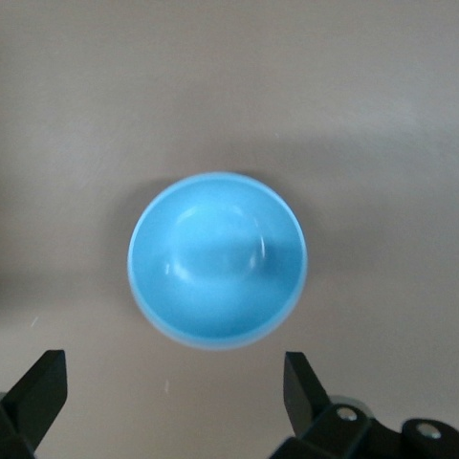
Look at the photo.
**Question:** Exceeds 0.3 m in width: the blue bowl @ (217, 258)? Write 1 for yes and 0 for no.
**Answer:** 0

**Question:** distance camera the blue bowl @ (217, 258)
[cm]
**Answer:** 31.1

